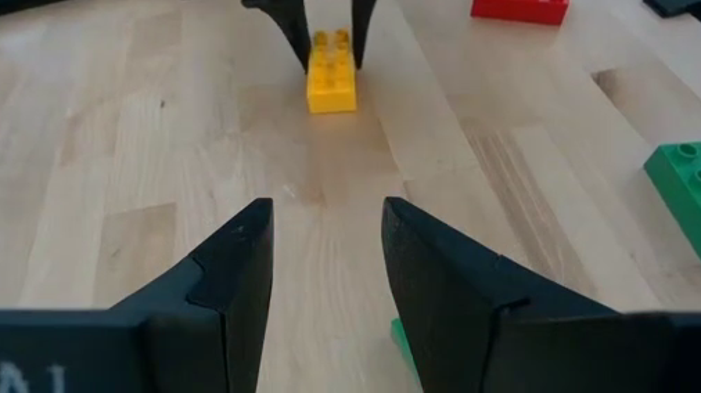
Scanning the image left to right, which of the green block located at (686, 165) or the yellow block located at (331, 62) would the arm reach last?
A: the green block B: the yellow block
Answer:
A
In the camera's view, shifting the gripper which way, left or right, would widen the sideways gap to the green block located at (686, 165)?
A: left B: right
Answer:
A
